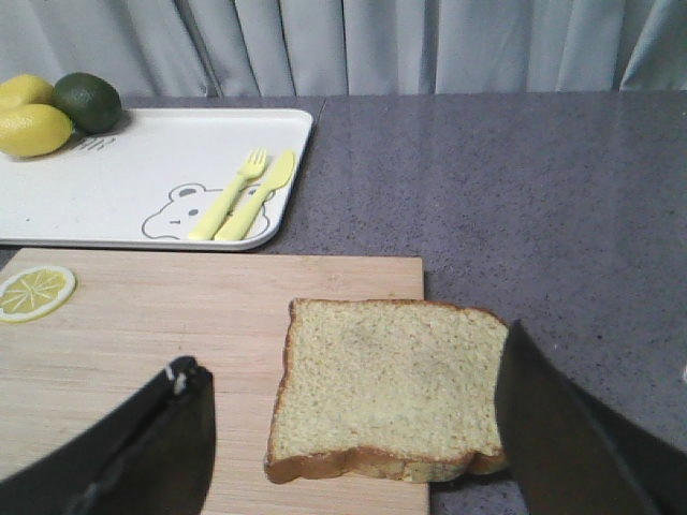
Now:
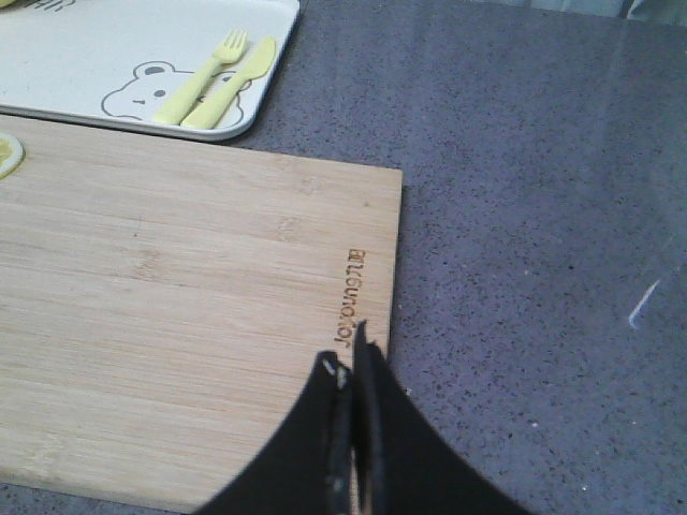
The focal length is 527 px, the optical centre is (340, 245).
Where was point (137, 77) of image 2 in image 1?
[173, 200]
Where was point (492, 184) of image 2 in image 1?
[510, 261]
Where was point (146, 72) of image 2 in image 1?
[180, 194]
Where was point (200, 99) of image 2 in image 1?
[229, 213]
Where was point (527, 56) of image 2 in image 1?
[528, 137]
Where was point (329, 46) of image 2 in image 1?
[342, 151]
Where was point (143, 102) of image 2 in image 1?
[179, 222]
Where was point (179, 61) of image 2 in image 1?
[209, 181]
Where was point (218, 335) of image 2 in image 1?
[261, 438]
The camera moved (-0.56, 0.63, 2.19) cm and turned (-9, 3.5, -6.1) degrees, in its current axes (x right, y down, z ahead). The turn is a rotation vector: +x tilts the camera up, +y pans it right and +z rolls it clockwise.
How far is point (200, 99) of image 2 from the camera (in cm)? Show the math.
In image 1: (229, 213)
Lens distortion: small
With the camera's turn undone = (229, 213) rotated by (9, -3.5, 6.1) degrees = (200, 113)
Shift in y = 113 - 99 = 14 px
Pixels from centre = 113 - 245 = -132 px
Depth = (focal length × move down - pixels from centre × move ahead) / shift = (527 × 0.63 - (-132) × 2.19) / 14 = (332.01 - (-289.08)) / 14 = 621.09 / 14 = 44.4 cm
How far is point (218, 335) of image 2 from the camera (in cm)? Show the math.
In image 1: (261, 438)
Lens distortion: small
With the camera's turn undone = (261, 438) rotated by (9, -3.5, 6.1) degrees = (217, 340)
Shift in y = 340 - 335 = 5 px, too small to triangulate
Depth by eye ≈ 27.8 cm
